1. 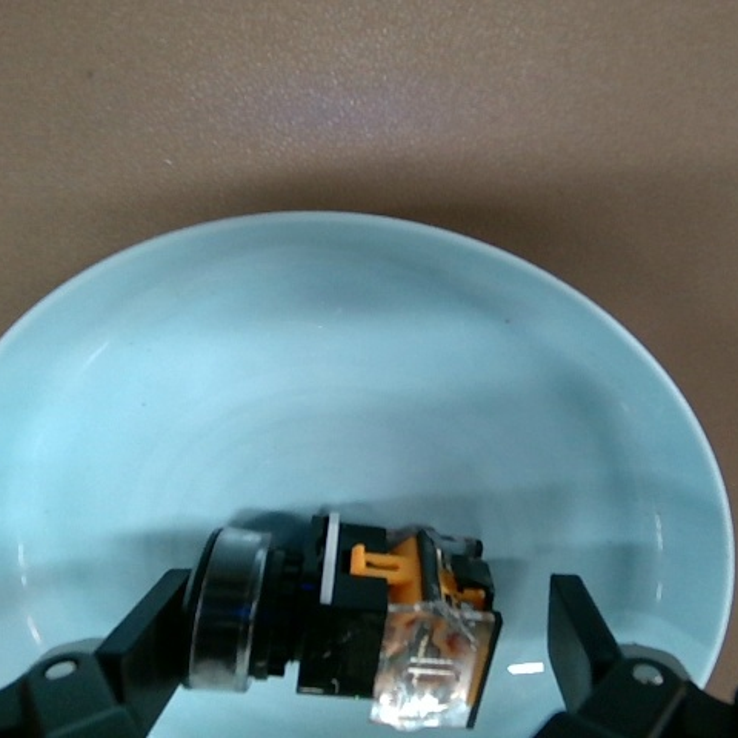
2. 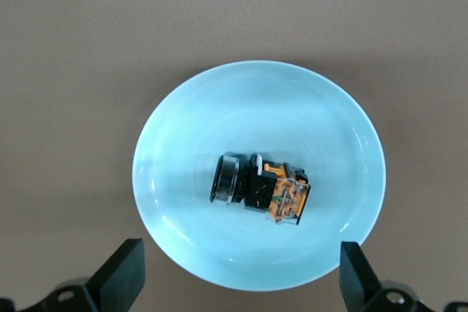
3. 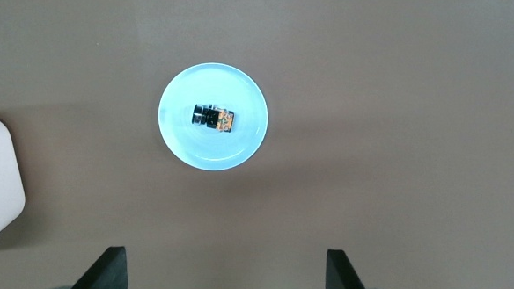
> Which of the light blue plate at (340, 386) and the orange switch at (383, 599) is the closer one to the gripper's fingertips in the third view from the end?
orange switch
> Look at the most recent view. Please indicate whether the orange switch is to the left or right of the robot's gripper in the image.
left
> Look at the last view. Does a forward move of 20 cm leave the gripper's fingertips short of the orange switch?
Yes
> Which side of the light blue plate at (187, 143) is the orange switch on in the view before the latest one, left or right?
right
